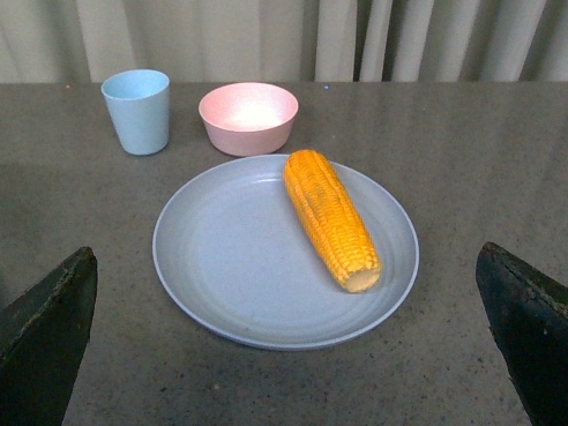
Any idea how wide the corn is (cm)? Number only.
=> 4.9
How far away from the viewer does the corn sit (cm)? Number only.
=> 38.6
